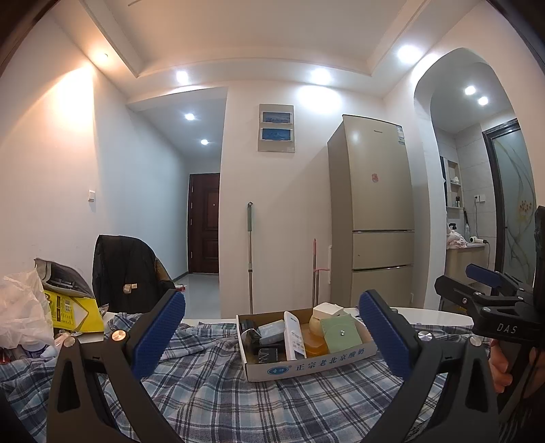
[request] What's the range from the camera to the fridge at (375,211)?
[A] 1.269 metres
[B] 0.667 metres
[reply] A
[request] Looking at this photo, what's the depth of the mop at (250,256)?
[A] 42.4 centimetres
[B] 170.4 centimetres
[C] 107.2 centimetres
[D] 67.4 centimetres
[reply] B
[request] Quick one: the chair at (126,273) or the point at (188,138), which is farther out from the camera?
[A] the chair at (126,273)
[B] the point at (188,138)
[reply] B
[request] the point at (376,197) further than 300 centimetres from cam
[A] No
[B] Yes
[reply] A
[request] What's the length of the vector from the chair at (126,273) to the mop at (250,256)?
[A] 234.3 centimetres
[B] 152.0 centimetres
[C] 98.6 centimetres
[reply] C
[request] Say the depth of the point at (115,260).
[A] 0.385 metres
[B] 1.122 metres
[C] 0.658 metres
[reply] B
